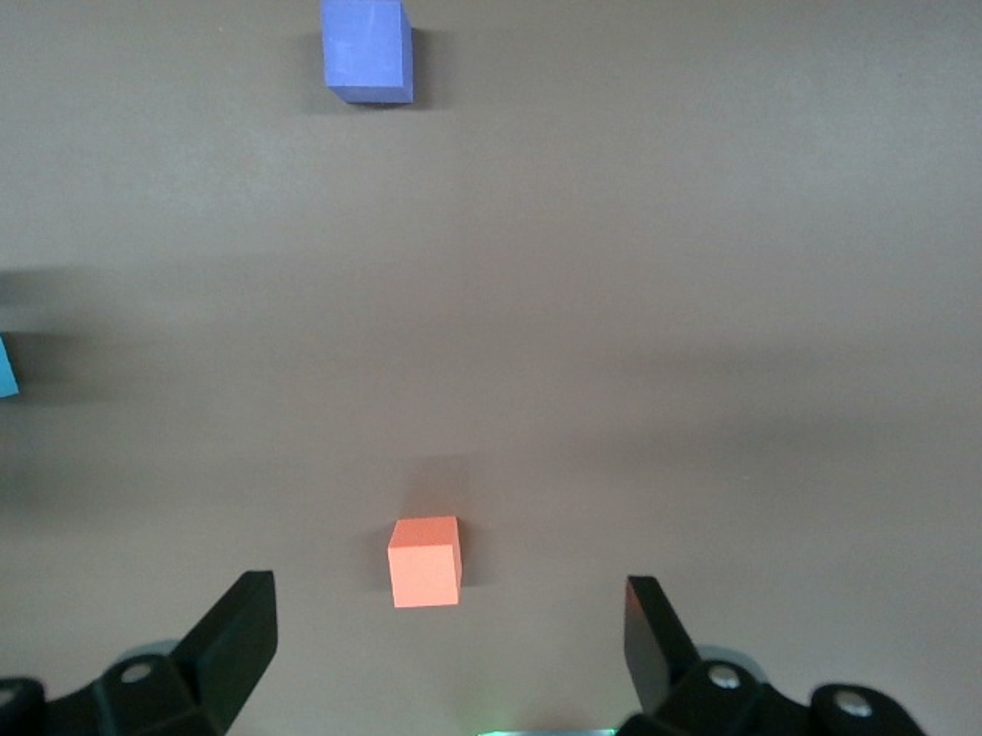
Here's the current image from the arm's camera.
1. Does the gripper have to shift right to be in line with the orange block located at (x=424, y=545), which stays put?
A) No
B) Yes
A
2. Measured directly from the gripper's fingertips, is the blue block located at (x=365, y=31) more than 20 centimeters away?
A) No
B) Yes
B
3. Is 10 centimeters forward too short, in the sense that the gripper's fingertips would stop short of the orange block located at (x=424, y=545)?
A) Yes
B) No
A
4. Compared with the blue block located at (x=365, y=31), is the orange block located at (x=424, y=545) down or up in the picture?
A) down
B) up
A
